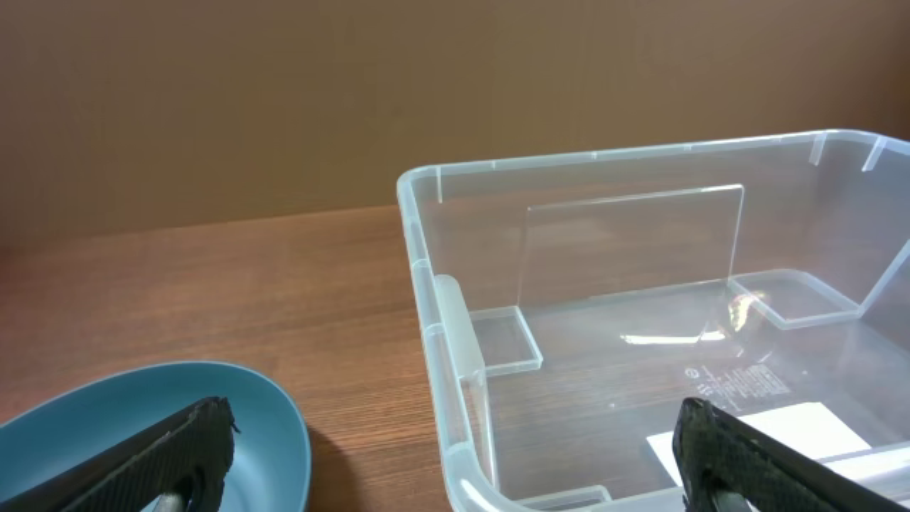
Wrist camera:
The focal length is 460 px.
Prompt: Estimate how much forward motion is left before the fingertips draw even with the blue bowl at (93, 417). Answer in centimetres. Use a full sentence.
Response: The along-axis distance from the fingertips to the blue bowl at (93, 417) works out to 13.8 centimetres.

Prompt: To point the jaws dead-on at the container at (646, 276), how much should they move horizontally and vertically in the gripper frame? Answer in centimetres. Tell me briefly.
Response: Shift 16.9 centimetres to the right and 12.5 centimetres down.

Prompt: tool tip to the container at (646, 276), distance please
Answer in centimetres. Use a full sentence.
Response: Measured at the fingertips, my distance to the container at (646, 276) is 36.0 centimetres.

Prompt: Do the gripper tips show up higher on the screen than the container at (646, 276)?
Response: No.

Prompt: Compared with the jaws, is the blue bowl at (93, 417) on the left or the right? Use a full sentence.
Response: To grasp the blue bowl at (93, 417), the jaws have to slide left.

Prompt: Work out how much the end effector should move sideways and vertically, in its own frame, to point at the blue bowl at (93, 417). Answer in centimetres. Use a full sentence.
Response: Move the gripper 22.4 centimetres to the left and 14.1 centimetres down.

